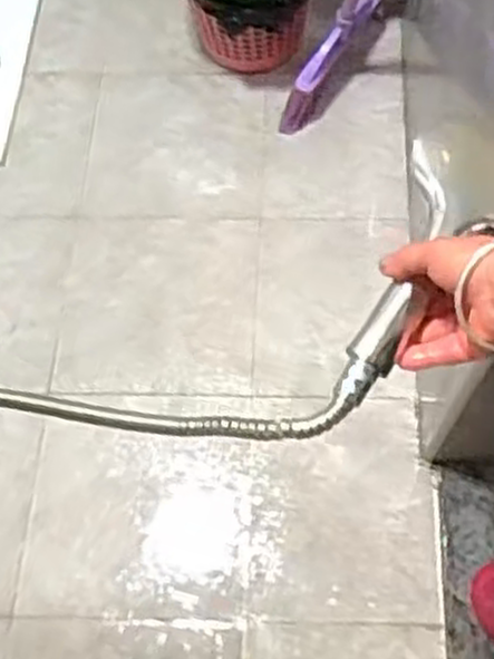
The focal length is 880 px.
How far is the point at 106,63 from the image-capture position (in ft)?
5.022

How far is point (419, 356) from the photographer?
0.594m

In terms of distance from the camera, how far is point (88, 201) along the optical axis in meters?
1.441

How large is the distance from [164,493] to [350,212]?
0.526 m

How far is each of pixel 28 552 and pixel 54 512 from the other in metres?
0.062

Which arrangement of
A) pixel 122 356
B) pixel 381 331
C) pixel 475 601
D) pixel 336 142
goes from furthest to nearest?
pixel 336 142, pixel 122 356, pixel 475 601, pixel 381 331

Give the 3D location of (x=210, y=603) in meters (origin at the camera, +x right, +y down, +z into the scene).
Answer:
(-0.048, 0.361, 1.239)

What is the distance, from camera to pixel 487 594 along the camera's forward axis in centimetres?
120.2

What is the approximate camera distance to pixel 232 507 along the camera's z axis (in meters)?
1.298

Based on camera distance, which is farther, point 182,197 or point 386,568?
point 182,197

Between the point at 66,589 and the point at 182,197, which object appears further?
the point at 182,197

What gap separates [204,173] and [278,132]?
6.08 inches

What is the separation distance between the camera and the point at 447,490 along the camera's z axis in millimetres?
1274

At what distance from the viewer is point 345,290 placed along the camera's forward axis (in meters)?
1.378

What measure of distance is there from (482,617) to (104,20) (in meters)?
1.148

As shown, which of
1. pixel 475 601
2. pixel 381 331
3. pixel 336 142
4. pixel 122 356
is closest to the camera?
pixel 381 331

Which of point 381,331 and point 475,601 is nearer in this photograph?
point 381,331

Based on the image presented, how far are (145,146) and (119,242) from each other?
17.6 cm

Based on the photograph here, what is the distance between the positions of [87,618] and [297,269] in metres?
0.576

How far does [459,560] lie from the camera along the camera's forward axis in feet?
4.007

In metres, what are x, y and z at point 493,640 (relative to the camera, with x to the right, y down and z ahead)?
(0.321, 0.400, 1.196)

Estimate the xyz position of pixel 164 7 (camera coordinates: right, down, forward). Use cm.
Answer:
(-15.5, -59.7, 158.6)

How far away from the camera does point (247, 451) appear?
1.315m
